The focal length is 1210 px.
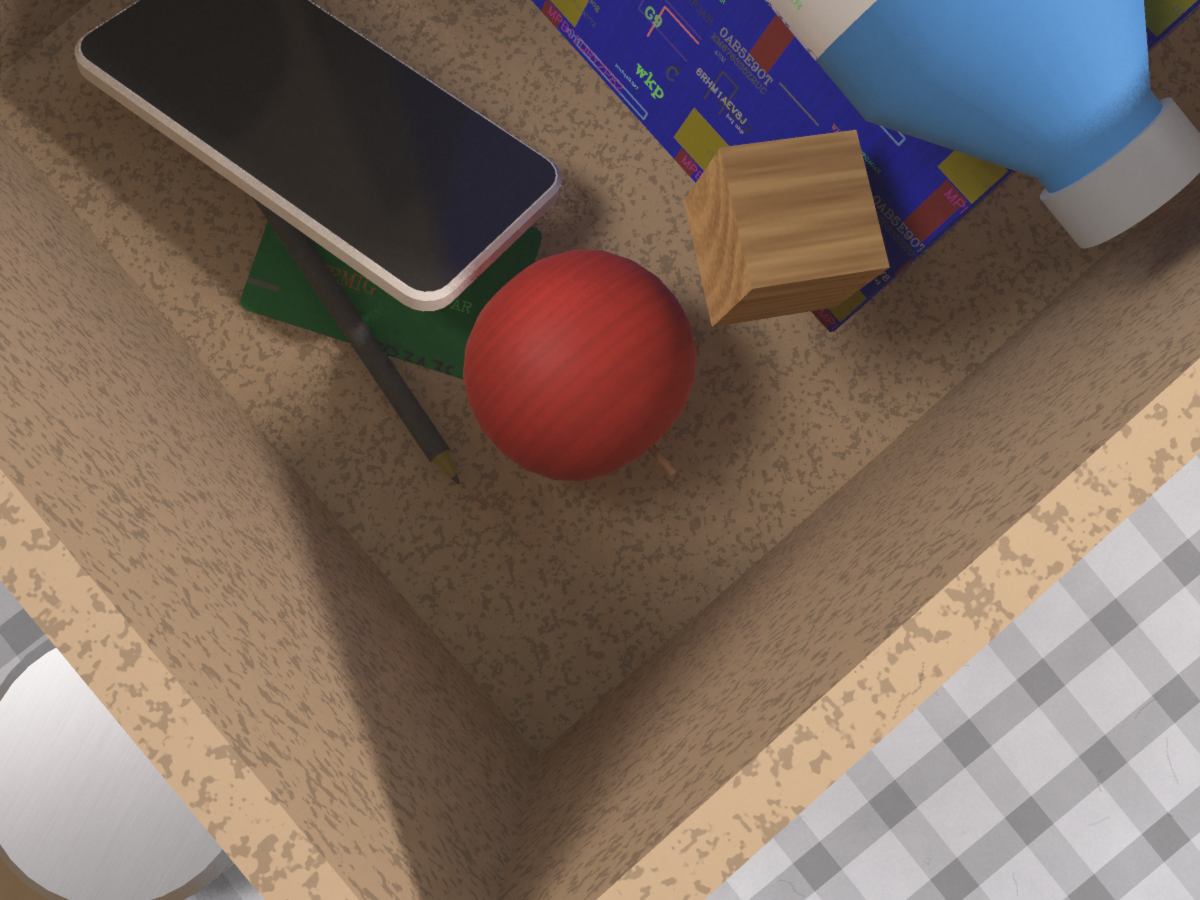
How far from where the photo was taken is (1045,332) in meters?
0.33

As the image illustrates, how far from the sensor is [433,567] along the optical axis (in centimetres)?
38.3

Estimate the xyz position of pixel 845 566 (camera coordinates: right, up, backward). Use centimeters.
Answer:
(5.0, -2.4, -24.5)

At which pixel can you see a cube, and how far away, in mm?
[784, 227], 294 mm

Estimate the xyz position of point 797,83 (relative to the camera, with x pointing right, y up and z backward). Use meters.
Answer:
(0.052, 0.097, -0.320)

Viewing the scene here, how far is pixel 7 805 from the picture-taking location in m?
0.34

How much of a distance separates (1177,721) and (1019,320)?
0.446ft

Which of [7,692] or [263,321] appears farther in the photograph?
[263,321]

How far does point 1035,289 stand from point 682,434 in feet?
0.41

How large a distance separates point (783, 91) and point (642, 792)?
200mm

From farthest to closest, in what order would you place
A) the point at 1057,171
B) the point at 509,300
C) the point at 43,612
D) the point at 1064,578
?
the point at 1064,578 > the point at 509,300 > the point at 1057,171 > the point at 43,612

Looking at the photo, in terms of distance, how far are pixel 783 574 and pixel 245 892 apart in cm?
20.1

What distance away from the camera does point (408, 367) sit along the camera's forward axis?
15.28 inches

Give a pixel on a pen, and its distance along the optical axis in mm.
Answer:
[363, 342], 381 mm

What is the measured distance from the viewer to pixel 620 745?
0.27 meters

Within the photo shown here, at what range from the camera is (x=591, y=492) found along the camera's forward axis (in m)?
0.39

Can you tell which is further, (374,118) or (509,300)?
(374,118)

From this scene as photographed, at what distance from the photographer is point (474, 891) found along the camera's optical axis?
21.1 cm

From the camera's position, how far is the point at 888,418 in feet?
1.27
